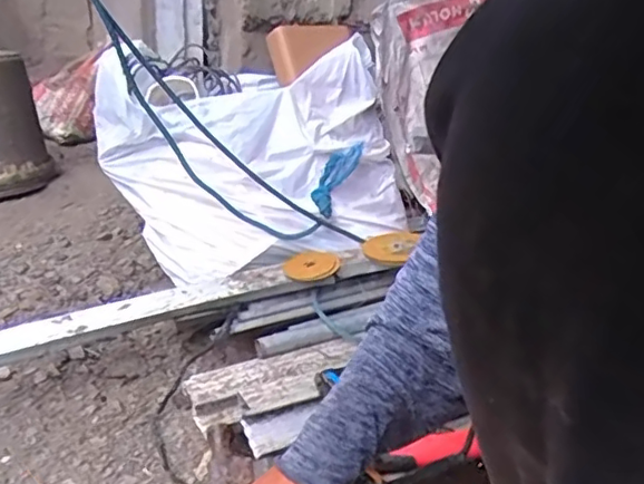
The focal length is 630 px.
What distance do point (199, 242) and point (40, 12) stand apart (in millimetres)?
1774

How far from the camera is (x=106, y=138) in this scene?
0.943m

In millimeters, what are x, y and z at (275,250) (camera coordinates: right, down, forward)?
(-66, 12, 903)

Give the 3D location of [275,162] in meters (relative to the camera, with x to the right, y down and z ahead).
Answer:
(-0.067, -0.116, 0.924)

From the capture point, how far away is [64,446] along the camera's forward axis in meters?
0.769

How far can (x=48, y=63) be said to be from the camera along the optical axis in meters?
2.340

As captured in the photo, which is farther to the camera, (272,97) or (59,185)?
(59,185)

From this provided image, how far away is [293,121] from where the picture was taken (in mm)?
929

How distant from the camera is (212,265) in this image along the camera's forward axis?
35.92 inches

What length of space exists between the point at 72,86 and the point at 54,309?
1078 mm

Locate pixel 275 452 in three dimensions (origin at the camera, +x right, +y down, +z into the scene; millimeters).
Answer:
(-49, 221, 668)

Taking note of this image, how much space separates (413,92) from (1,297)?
2.568ft

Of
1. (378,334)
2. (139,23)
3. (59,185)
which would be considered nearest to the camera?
(378,334)

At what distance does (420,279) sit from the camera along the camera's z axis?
18.06 inches

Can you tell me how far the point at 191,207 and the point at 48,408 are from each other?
0.329 meters

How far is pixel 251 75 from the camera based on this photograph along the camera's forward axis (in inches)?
39.49

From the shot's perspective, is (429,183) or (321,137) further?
(429,183)

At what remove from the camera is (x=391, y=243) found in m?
0.897

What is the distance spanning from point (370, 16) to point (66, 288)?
2.277 ft

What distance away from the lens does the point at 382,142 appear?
3.336 ft

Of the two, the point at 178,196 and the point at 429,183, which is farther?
the point at 429,183

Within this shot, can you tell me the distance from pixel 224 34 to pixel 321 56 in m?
0.193

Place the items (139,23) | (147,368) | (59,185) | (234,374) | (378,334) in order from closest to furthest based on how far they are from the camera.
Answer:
(378,334), (234,374), (147,368), (59,185), (139,23)
